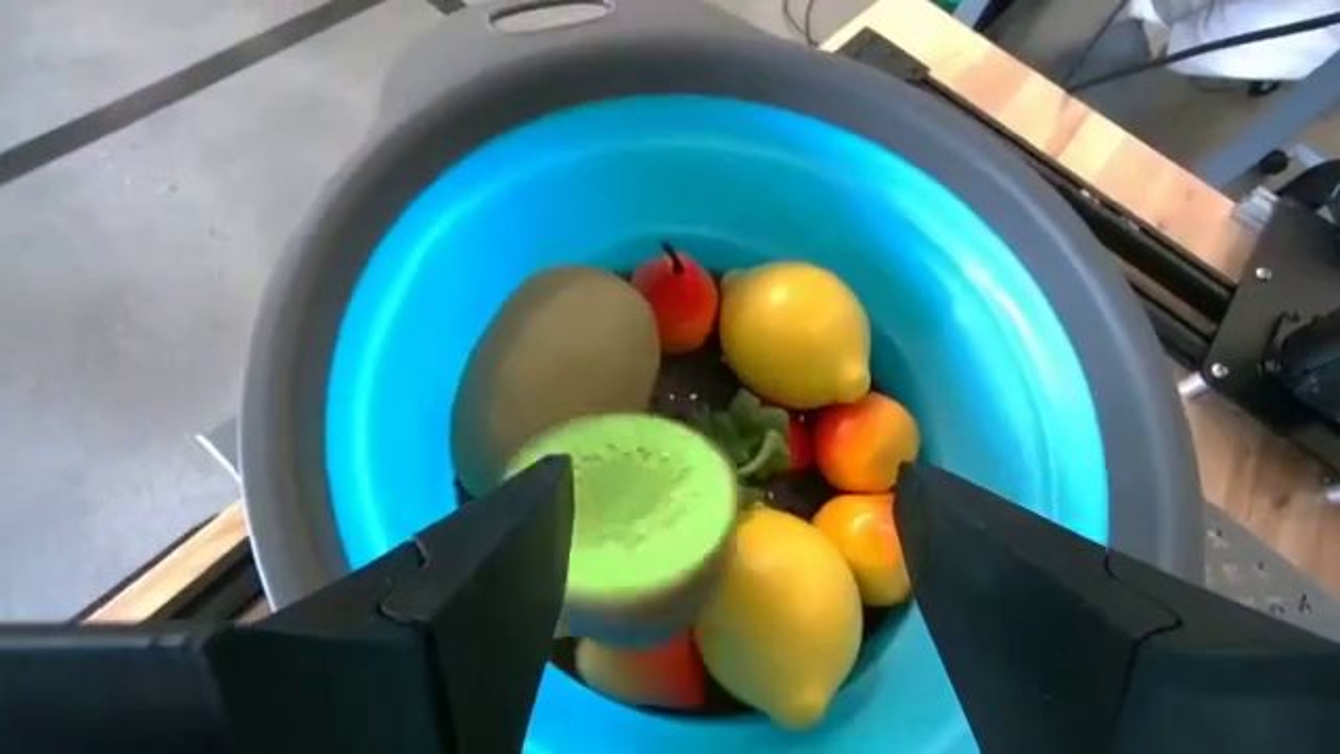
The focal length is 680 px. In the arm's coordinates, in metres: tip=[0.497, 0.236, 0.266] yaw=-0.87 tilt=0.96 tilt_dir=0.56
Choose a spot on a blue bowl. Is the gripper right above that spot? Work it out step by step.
Blue bowl: at (421, 273)
Spot straight below the gripper: (696, 566)
Gap right in the picture ~ -0.066 m
Gap up in the picture ~ 0.070 m
Picture right, in the arm's axes = (cos(yaw), sin(yaw)) = (cos(-0.87), sin(-0.87)) = (0.645, -0.764)
Picture up, in the arm's axes = (-sin(yaw), cos(yaw)) = (0.764, 0.645)
Move = gap right * picture right + gap up * picture up = -0.066 * (0.645, -0.764) + 0.070 * (0.764, 0.645) = (0.011, 0.096) m
Target = tip + move = (0.497, 0.236) + (0.011, 0.096) = (0.508, 0.332) m
Distance to move = sqrt(0.011**2 + 0.096**2) = 0.097 m
Lined up (within 0.02 m)? 0.097 >= 0.02, so no
